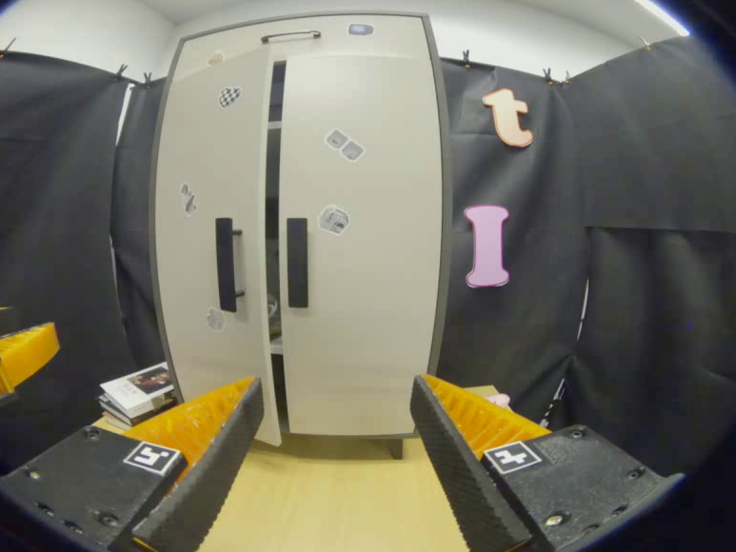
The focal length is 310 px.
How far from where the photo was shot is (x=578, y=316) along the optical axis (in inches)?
39.08

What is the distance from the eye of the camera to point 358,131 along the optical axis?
40.9 centimetres

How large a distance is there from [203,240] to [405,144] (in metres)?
0.353

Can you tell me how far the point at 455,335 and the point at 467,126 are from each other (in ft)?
2.814

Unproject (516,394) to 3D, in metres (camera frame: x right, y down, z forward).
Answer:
(0.643, 0.568, 1.096)

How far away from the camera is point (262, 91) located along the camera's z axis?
1.162 ft

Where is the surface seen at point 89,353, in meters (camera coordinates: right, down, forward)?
(-1.081, 0.373, 0.783)

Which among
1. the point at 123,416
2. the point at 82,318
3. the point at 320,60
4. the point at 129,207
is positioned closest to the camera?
the point at 320,60

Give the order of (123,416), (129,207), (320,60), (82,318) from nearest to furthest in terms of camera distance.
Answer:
1. (320,60)
2. (123,416)
3. (82,318)
4. (129,207)

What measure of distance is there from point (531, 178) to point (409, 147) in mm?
752

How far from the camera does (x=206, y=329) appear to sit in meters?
0.439

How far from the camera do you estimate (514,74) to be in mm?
855

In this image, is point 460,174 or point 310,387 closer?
point 310,387

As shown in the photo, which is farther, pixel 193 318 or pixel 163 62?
pixel 163 62

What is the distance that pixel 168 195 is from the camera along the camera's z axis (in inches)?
16.64

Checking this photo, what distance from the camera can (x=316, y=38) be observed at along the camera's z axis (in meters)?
0.410

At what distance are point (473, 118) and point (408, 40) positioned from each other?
2.050 ft

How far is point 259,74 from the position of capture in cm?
35.2

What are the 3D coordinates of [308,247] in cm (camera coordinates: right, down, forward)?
(-8.6, -4.7, 43.9)

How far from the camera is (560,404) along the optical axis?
3.456 ft

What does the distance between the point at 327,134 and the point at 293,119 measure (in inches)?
2.33

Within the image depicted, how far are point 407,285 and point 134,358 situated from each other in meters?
1.308

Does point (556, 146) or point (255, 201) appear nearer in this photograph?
point (255, 201)
